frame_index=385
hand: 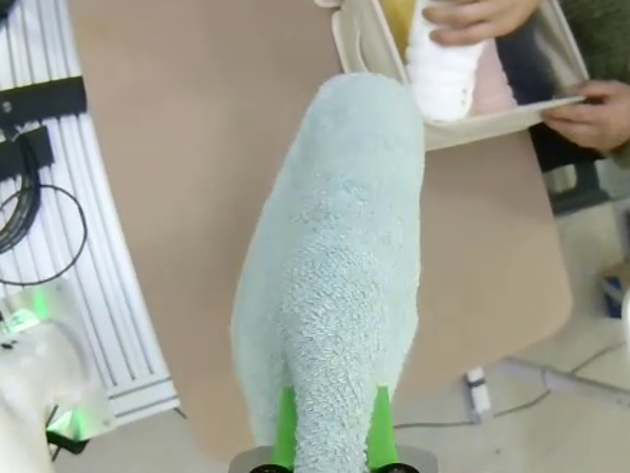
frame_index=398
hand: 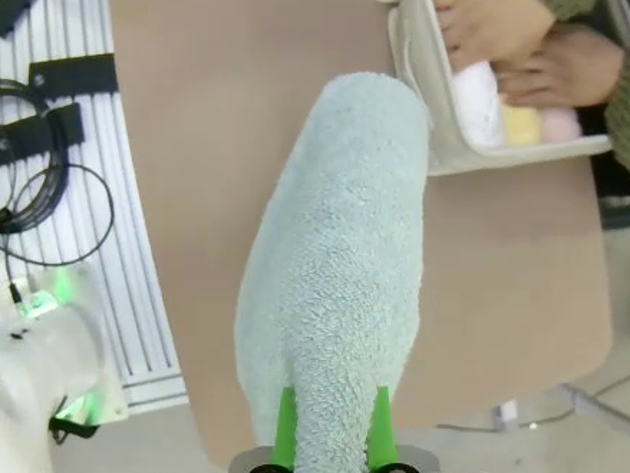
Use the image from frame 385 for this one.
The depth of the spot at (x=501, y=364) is 147 centimeters.
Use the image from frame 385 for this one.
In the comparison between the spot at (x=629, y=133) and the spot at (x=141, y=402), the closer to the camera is the spot at (x=629, y=133).
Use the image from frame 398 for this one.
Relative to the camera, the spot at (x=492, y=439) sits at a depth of 165 centimeters.
